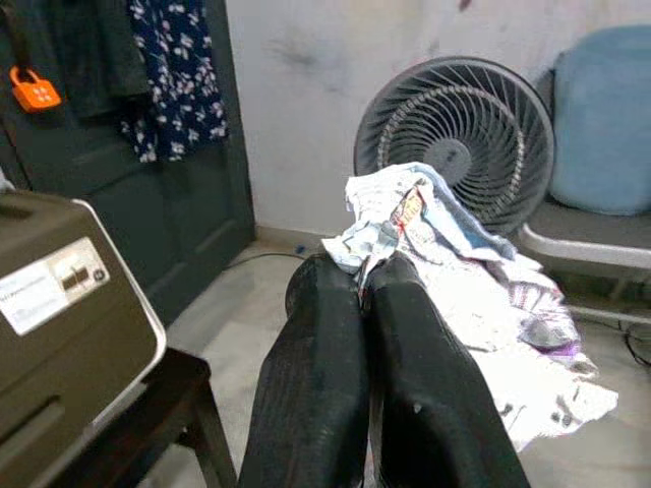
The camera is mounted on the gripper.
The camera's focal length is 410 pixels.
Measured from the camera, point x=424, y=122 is 54.7 cm away.
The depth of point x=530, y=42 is 108.2 cm.
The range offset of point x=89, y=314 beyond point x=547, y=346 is 30.5 cm.
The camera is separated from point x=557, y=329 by 11.9 cm.
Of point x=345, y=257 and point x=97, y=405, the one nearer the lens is point x=345, y=257.
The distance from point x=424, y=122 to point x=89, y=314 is 45.5 cm.
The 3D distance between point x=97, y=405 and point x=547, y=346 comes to 44.9 cm.
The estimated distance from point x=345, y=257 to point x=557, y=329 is 7.5 cm.
